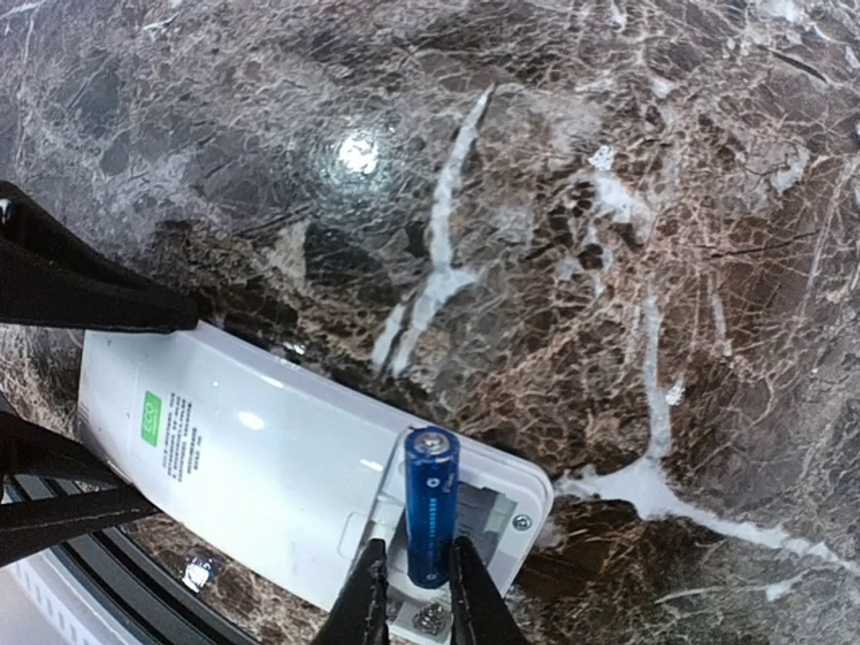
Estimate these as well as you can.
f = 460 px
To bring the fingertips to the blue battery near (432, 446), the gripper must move 0.1 inches to the right, 1.3 inches up and 0.0 inches forward.
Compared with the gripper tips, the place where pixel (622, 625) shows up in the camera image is lower.
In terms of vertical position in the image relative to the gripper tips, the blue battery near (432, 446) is further up.
